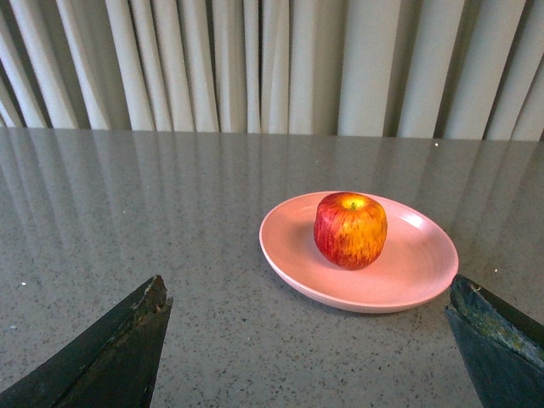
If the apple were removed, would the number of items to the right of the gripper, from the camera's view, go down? Yes
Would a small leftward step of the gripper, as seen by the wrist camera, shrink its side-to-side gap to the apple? No
